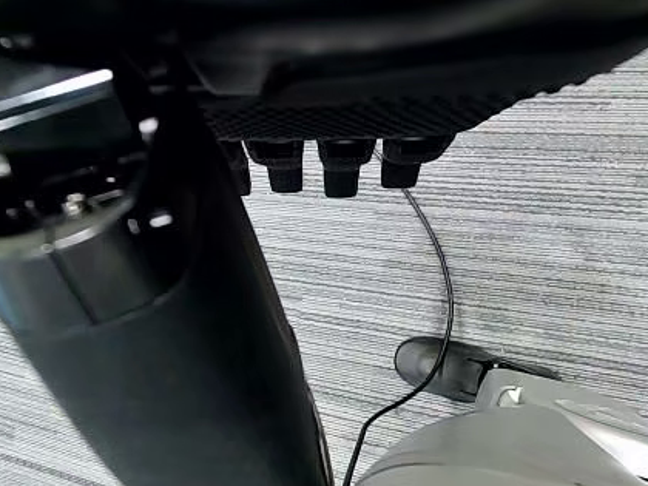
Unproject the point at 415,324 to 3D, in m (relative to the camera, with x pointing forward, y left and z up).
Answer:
(0.608, -0.120, -0.108)

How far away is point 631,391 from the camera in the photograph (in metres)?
0.542

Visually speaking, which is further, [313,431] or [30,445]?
[30,445]

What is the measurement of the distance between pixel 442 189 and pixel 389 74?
0.590 m

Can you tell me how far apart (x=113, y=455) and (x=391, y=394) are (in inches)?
22.53

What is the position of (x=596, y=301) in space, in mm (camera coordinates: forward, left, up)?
(563, -327, -72)

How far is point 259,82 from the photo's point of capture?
0.064m

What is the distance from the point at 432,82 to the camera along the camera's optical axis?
0.068 meters

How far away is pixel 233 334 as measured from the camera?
0.216 ft

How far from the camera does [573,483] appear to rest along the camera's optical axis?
13.4 centimetres

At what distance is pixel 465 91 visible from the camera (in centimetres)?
7.2

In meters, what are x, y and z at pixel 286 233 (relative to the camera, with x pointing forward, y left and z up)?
(0.687, 0.056, 0.013)

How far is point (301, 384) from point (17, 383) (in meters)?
0.909

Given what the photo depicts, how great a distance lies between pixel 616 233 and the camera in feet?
1.873

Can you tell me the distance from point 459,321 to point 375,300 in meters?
0.111

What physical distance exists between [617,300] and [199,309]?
0.621 m

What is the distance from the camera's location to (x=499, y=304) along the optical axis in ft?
1.923

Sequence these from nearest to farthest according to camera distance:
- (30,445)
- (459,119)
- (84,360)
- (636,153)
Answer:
(84,360)
(459,119)
(636,153)
(30,445)

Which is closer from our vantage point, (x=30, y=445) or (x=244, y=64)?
(x=244, y=64)

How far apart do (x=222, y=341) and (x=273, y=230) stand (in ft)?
2.074

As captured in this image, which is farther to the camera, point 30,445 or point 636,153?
point 30,445

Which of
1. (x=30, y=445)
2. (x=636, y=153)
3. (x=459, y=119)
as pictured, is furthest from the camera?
(x=30, y=445)

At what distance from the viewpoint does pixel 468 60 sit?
63 millimetres
